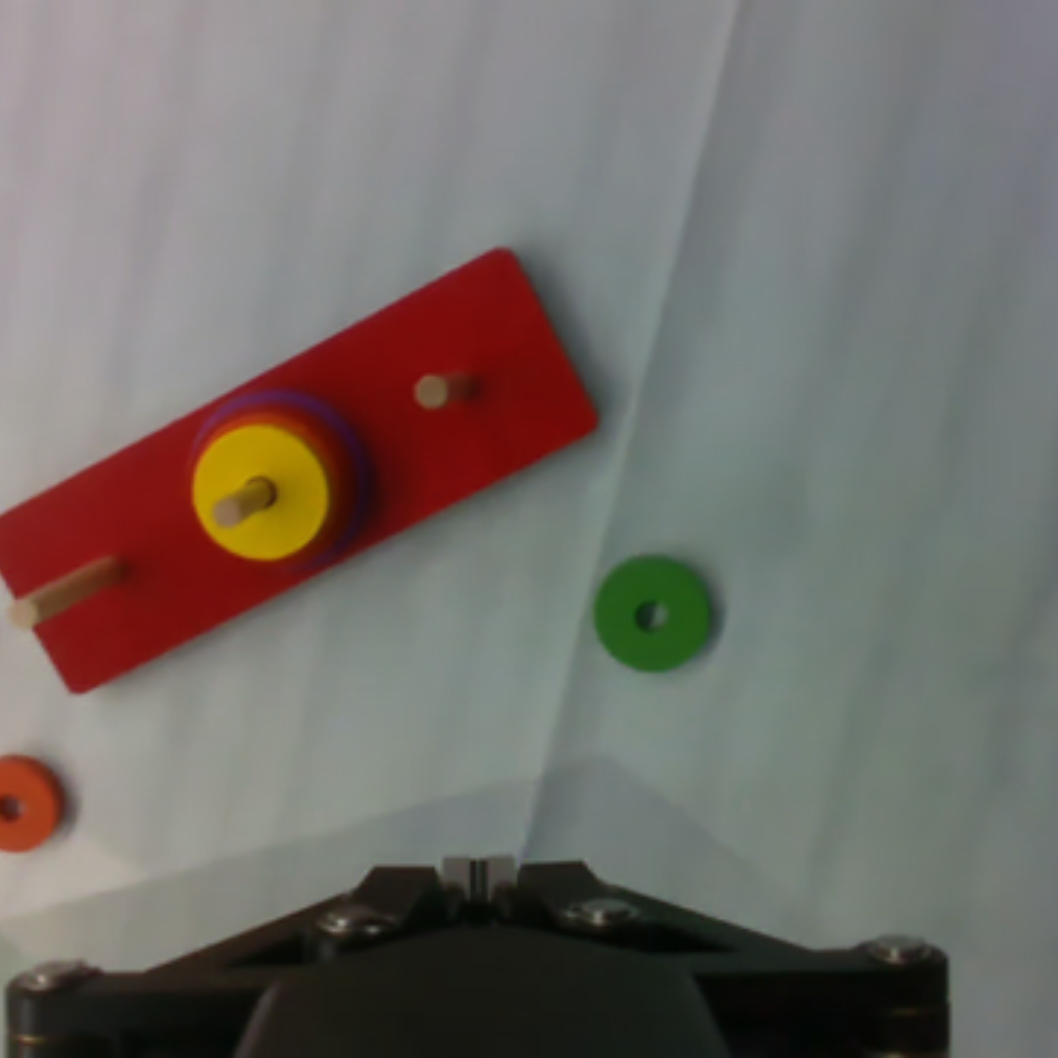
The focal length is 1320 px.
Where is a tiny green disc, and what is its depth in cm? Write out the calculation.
Position in the image: (653, 615)
Edge pixels: (612, 572), (693, 653)
Size in pixels = sqrt((693 - 612)^2 + (653 - 572)^2) = 115 px
Physical size: about 3.4 cm
Depth = focal length * physical size / size in pixels = 1320 * 3.4 / 115 = 39.0 cm
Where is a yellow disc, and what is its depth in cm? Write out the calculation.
Position in the image: (254, 454)
Edge pixels: (221, 439), (302, 547)
Size in pixels = sqrt((302 - 221)^2 + (547 - 439)^2) = 135 px
Physical size: about 3.6 cm
Depth = focal length * physical size / size in pixels = 1320 * 3.6 / 135 = 35.2 cm
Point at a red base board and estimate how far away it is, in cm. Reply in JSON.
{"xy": [471, 327], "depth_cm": 37.3}
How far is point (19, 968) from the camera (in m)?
0.426
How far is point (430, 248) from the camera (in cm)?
38.2
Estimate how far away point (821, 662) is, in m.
0.394
